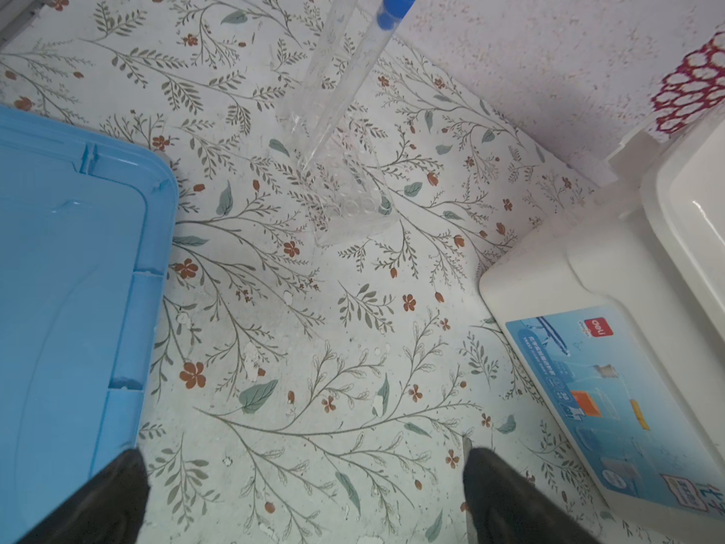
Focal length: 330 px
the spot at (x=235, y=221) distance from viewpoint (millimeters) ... 276
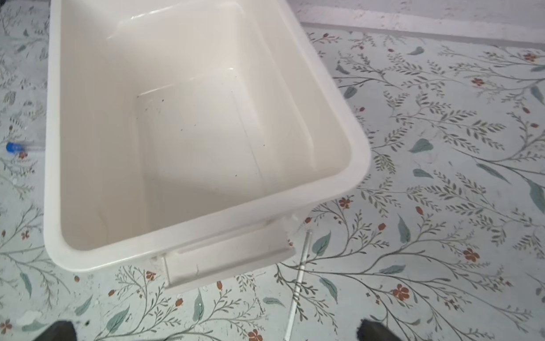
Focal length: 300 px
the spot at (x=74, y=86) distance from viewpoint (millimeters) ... 262
